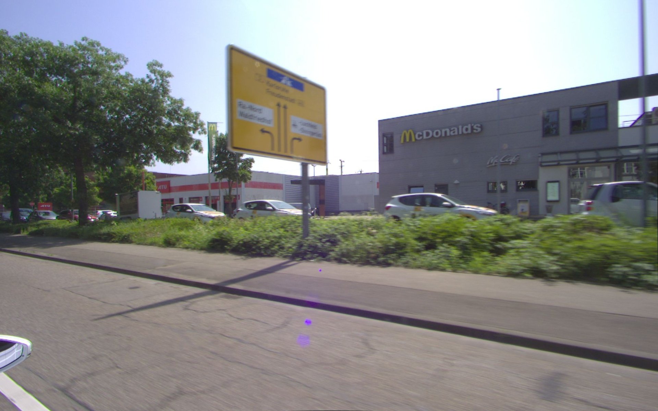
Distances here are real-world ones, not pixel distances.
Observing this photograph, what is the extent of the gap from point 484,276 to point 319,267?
366 centimetres

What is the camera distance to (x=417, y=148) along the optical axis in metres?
26.0

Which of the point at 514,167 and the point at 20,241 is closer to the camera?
the point at 20,241

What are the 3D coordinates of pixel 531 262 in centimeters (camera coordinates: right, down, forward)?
(434, 104, 721)

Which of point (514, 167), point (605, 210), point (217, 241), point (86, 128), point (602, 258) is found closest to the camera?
point (602, 258)

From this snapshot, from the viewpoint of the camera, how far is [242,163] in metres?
35.3

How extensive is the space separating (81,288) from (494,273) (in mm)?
8510

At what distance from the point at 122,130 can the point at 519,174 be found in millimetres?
25157

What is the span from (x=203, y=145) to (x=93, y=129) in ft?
19.8

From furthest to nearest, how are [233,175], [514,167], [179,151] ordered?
[233,175], [179,151], [514,167]

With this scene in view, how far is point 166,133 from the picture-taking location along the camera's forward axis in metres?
22.4

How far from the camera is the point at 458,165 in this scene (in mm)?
24304

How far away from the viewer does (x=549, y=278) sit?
6479mm

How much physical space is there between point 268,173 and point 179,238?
41746 millimetres

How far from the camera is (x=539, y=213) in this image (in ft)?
71.0

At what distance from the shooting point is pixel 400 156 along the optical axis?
2673 centimetres

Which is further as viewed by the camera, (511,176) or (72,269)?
(511,176)

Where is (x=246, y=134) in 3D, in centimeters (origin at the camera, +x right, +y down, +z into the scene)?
(-192, -174, 782)

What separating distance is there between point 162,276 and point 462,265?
6.98 metres

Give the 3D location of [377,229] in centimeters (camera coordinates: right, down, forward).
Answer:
(156, 55, 1092)

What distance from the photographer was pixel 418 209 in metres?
12.2

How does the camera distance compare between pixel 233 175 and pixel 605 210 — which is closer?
pixel 605 210

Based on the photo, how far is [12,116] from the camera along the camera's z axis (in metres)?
15.4
